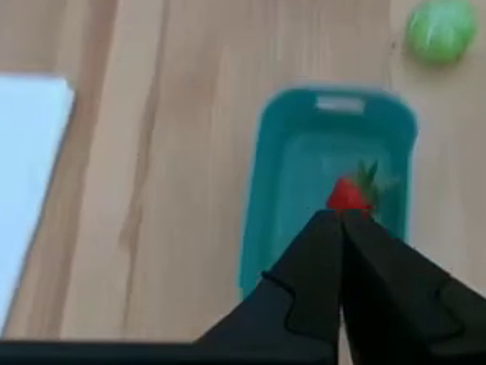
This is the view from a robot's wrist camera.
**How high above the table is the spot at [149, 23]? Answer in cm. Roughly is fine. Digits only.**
0

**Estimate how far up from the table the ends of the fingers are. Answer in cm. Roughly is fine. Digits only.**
27

